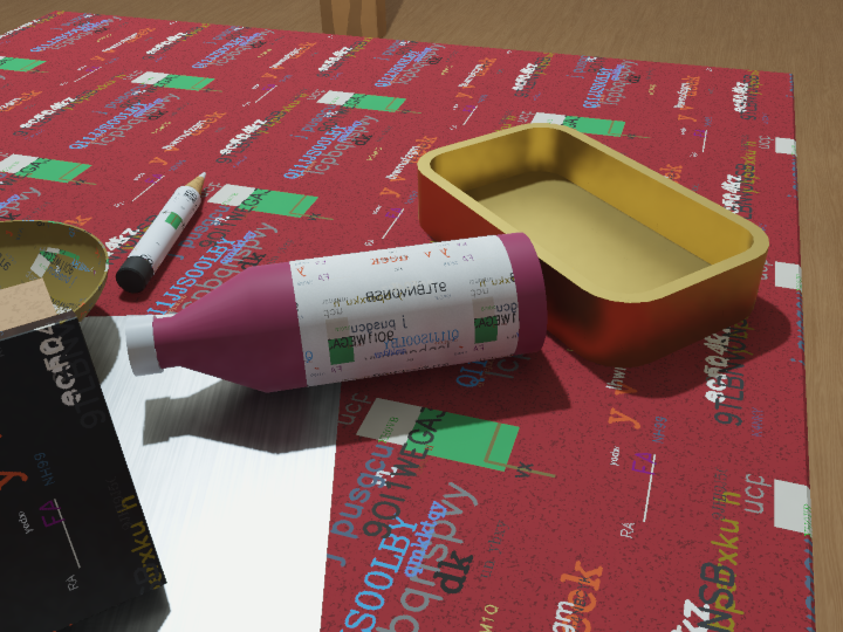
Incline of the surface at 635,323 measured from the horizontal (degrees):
90 deg
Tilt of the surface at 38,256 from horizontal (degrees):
43 deg
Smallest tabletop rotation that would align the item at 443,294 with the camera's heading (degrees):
79 deg
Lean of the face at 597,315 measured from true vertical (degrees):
0 deg
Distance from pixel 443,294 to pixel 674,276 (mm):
172 millimetres
